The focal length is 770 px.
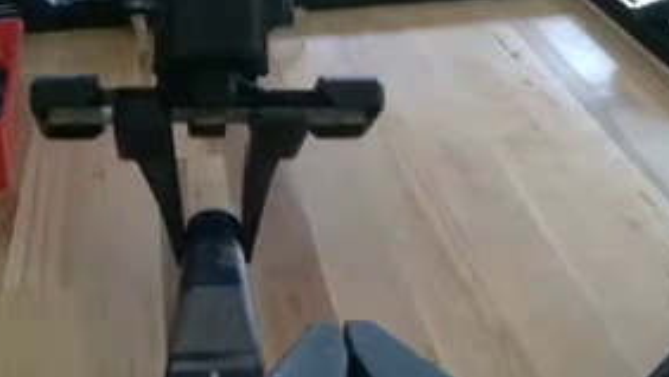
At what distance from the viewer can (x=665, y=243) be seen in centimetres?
45.5

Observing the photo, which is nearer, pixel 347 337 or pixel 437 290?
pixel 347 337

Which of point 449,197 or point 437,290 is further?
point 449,197

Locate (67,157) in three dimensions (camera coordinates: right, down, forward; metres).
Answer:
(-0.181, -0.021, 0.508)

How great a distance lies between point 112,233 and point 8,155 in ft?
0.29

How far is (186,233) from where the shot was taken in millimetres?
392

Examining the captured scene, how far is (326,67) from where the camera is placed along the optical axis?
2.036 feet

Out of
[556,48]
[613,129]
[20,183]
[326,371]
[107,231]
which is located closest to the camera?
[326,371]

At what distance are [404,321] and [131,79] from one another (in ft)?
1.05

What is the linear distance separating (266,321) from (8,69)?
25.3cm

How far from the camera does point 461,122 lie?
0.56 metres

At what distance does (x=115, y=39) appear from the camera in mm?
654

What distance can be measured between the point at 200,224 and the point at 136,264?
59 mm

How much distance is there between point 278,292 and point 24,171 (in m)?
0.20

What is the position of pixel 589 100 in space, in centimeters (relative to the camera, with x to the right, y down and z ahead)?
(18.8, -6.5, 58.6)

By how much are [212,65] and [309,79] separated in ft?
0.74

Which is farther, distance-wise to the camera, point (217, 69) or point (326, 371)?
point (217, 69)

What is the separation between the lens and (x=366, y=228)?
45.7 cm

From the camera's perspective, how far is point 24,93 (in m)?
0.58

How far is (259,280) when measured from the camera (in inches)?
16.45

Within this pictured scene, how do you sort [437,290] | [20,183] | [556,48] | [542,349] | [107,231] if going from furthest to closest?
1. [556,48]
2. [20,183]
3. [107,231]
4. [437,290]
5. [542,349]

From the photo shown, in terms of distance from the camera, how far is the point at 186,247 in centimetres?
38.8

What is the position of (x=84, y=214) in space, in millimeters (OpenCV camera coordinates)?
(-153, 16, 459)
